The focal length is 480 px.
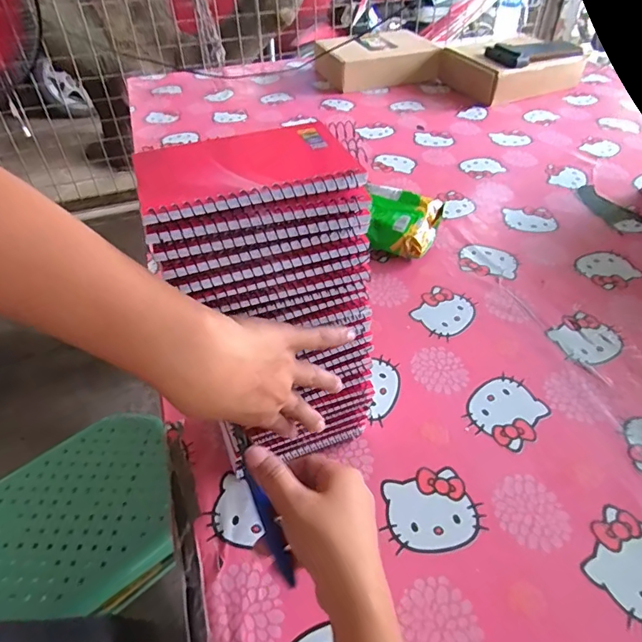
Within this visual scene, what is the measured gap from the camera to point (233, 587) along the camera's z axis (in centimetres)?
38.2

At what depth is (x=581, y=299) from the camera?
24.68 inches

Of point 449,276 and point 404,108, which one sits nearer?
point 449,276

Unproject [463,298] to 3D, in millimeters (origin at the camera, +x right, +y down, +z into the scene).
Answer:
(187, -29, 627)

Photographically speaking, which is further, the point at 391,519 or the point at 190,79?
the point at 190,79

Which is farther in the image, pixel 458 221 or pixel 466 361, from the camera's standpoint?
pixel 458 221

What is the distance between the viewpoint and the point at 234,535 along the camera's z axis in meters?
0.41

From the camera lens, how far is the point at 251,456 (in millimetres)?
341

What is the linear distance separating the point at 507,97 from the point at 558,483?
3.082 ft

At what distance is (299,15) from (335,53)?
373 mm

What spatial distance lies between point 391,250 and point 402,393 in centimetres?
24.4

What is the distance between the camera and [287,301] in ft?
1.06

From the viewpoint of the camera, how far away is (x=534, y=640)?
1.164 ft

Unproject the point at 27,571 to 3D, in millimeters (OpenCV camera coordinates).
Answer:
(-399, 340, 647)

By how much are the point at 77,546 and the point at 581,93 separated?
1358 millimetres

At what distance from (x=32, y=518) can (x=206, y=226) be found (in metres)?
0.66

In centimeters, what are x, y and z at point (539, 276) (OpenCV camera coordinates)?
(30.3, -6.2, 65.9)

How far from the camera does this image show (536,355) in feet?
1.82

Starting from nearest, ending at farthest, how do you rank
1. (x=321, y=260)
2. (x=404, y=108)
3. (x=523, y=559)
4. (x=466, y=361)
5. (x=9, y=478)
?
(x=321, y=260) → (x=523, y=559) → (x=466, y=361) → (x=9, y=478) → (x=404, y=108)

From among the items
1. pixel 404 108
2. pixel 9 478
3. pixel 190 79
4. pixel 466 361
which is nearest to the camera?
pixel 466 361

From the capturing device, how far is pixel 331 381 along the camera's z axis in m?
0.37

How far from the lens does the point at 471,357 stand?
0.56 meters

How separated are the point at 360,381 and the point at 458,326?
0.728ft
